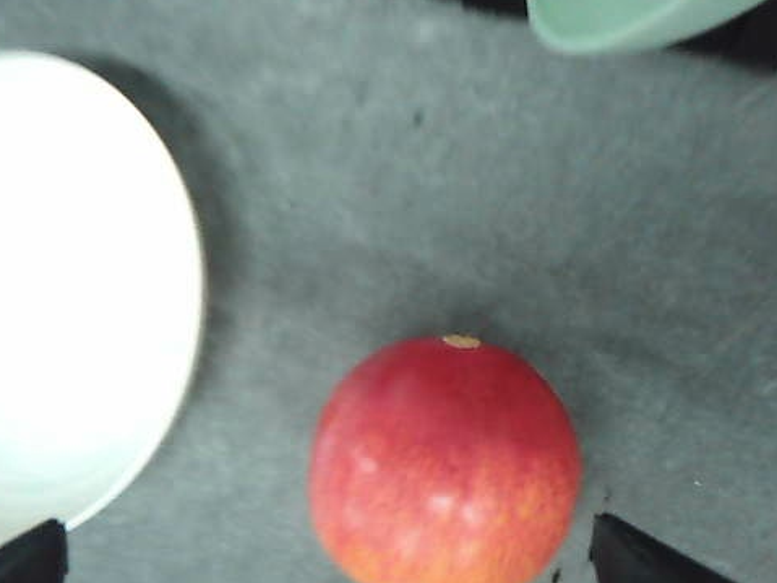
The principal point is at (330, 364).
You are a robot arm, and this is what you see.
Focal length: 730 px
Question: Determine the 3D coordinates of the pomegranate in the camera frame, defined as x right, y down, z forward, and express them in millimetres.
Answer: [29, 27, 185]

